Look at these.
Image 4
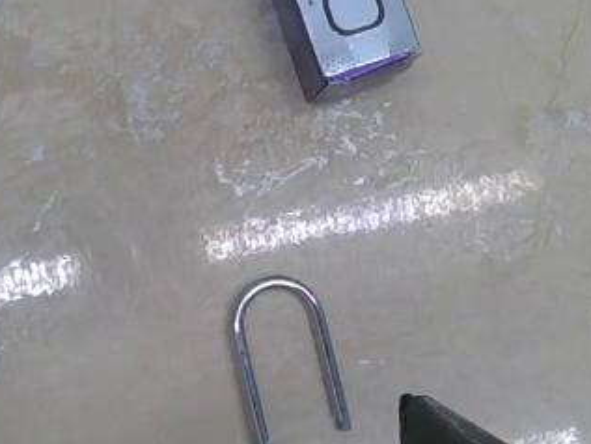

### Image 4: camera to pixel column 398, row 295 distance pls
359 millimeters

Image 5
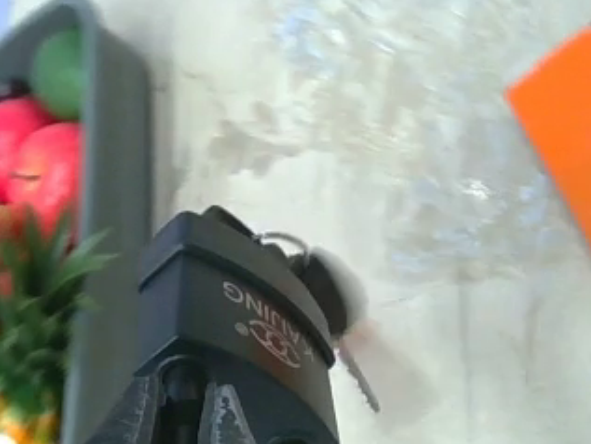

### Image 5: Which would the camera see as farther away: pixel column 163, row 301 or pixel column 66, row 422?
pixel column 66, row 422

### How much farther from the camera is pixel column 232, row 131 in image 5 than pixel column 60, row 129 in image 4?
96 millimeters

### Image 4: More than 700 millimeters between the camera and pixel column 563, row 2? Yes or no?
no

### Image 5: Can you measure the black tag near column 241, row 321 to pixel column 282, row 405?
21 millimeters

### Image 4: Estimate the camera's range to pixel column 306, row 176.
357 millimeters

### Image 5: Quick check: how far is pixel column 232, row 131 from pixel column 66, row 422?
191 millimeters

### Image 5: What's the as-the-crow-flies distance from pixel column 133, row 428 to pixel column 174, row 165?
358 millimeters

